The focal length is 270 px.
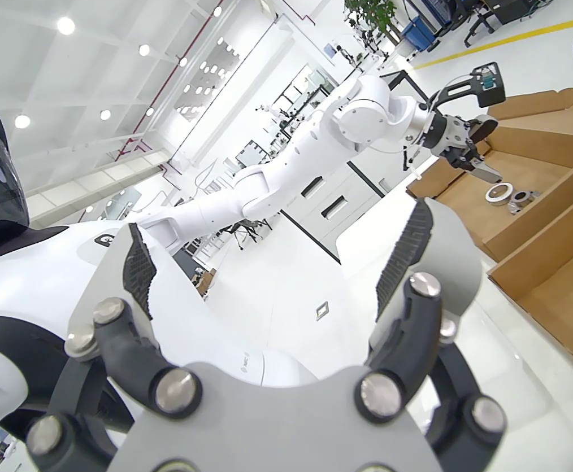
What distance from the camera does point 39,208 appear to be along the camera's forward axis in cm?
424.7

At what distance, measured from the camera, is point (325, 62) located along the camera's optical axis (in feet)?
16.578

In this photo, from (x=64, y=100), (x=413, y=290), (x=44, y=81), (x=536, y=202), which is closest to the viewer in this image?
(x=413, y=290)

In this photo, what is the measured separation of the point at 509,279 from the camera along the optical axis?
36.2 centimetres

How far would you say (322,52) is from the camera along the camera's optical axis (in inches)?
196.12

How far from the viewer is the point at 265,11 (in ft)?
15.839

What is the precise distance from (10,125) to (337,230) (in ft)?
15.344

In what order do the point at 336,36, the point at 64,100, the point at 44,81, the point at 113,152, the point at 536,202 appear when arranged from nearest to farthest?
1. the point at 536,202
2. the point at 44,81
3. the point at 64,100
4. the point at 336,36
5. the point at 113,152

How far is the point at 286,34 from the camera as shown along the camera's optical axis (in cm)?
493.5

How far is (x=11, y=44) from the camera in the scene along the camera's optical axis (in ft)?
8.469

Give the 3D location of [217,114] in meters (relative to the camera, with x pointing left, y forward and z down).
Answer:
(1.483, 5.353, -2.489)

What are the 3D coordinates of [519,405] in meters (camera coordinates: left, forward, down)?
(-0.265, 0.306, 0.195)

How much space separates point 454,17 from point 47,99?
5765 millimetres

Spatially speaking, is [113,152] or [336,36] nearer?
[336,36]

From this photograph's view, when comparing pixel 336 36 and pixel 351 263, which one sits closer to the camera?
pixel 351 263

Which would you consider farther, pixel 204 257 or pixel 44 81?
pixel 204 257

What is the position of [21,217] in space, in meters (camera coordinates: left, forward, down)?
(0.437, 0.421, -0.029)

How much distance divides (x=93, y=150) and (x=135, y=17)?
249.8cm

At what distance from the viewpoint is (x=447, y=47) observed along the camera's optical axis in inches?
144.42

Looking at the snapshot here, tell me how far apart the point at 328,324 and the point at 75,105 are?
4835mm

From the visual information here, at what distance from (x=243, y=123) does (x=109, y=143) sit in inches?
104.16

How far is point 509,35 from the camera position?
2.486m

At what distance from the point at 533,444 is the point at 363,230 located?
0.644 m
